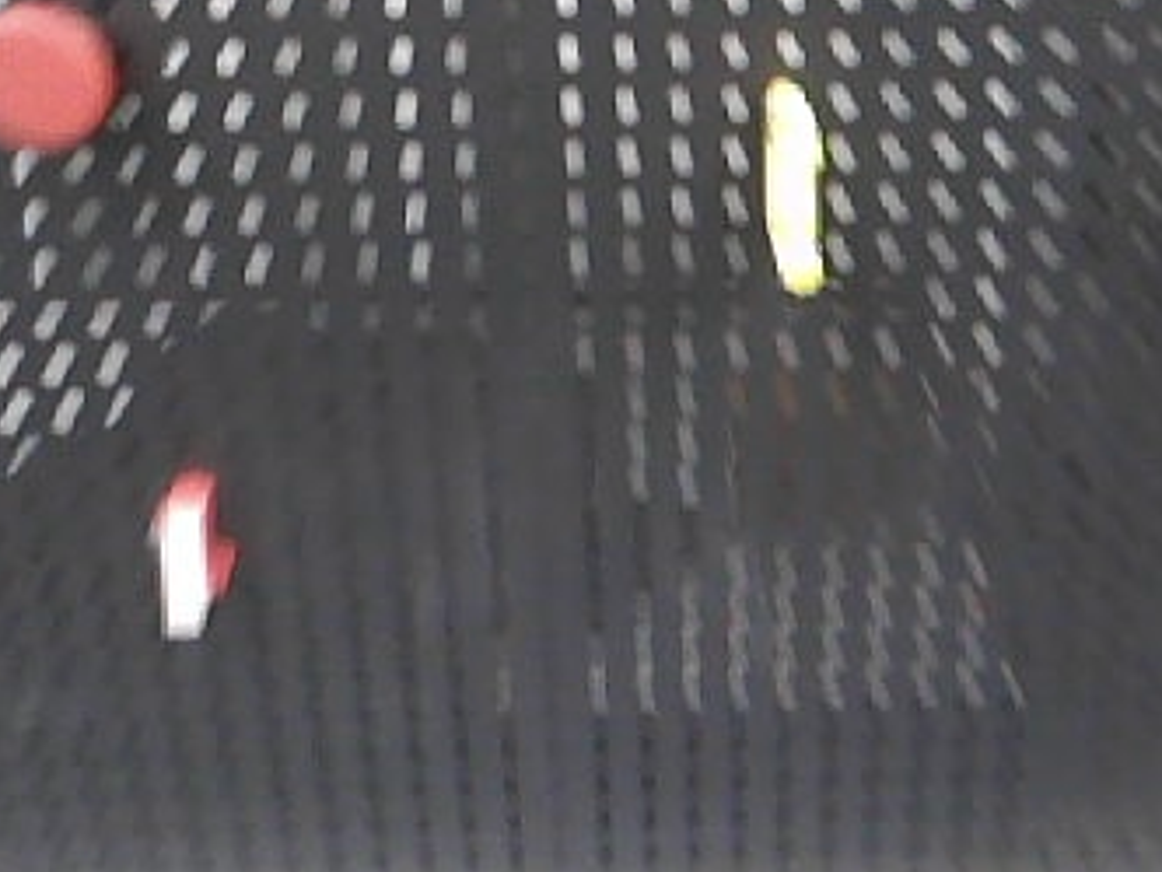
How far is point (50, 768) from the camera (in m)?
0.594
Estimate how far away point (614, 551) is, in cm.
56.2
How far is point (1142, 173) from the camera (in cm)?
51.0
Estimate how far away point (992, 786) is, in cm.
60.7
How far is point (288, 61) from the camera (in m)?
0.483
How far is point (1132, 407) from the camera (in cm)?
54.2
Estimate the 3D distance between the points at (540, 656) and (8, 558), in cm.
17.4
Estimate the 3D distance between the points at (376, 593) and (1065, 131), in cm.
26.4
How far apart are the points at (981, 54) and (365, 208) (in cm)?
18.4
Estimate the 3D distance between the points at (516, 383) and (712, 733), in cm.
14.6
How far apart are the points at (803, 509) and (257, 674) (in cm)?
19.1
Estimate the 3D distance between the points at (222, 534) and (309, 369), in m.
0.066
